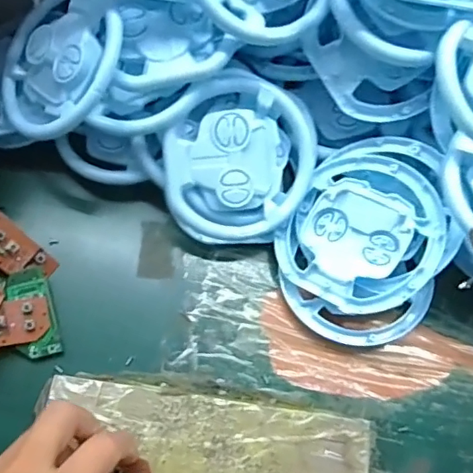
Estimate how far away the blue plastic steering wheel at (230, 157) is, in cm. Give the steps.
Endpoints: (238, 70), (238, 243)
Actual size ~ 11.7 cm
Size in the image = 243 - 70 = 173 px
Focal length ~ 520 px
Depth = focal length * actual size / size in the image = 520 * 11.7 / 173 = 35.2 cm
